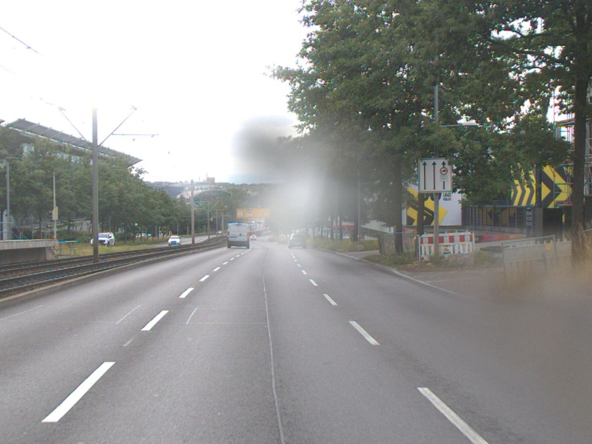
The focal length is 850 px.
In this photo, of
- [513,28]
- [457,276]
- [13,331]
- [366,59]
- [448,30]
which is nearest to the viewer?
[13,331]

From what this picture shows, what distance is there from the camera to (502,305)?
17337 mm

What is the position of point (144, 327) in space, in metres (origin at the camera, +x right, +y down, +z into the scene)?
(-2.30, 1.52, 12.73)

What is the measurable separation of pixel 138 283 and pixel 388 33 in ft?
29.3

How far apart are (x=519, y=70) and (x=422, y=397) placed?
1422cm

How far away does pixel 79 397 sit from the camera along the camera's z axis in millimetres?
7499

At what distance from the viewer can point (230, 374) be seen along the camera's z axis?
878 cm

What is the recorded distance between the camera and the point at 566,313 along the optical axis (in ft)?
47.1

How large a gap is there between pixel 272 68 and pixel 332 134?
26.9 ft

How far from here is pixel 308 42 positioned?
4045 centimetres

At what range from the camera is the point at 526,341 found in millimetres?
11838

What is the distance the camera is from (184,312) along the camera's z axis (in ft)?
49.2

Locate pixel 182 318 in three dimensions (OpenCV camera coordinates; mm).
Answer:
(-1902, 1543, 14143)

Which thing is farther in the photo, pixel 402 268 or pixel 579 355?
pixel 402 268

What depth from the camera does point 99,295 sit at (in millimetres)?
18359

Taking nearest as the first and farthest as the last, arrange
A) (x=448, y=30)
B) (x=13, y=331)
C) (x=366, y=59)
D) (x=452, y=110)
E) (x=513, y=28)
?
(x=13, y=331)
(x=448, y=30)
(x=513, y=28)
(x=366, y=59)
(x=452, y=110)

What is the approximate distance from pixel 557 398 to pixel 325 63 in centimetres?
2971

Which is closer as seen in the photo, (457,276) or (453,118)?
(457,276)

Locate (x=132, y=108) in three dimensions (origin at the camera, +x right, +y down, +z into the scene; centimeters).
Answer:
(-798, -531, 4121)

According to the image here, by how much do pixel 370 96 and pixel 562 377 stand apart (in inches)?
1053

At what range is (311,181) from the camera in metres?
75.6

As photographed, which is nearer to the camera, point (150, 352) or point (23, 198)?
point (150, 352)

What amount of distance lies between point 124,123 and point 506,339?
1257 inches
